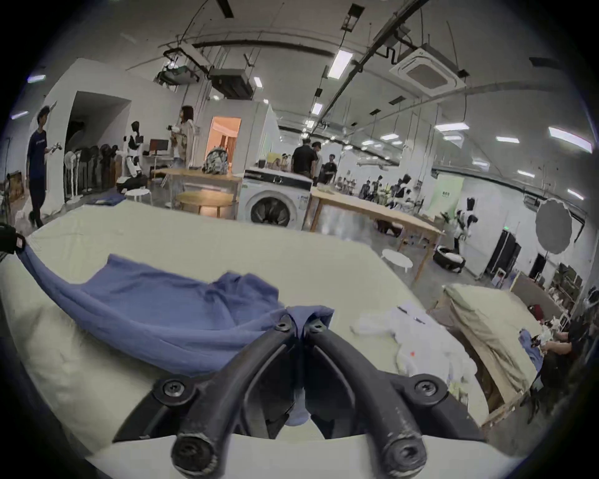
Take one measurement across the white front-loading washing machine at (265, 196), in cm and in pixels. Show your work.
True size: about 58.1 cm
Edge pixels: (240, 192), (307, 203)
Size in the image = sqrt((307 - 240)^2 + (203 - 192)^2) = 68 px
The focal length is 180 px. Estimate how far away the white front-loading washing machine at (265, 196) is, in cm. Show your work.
Distance = focal length * true size / size in the image = 180 * 58.1 / 68 = 153.8 cm
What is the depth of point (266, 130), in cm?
589.6
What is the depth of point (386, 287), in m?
0.663
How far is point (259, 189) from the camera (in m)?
1.406
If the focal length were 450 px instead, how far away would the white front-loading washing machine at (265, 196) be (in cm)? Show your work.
Distance = focal length * true size / size in the image = 450 * 58.1 / 68 = 384.5 cm
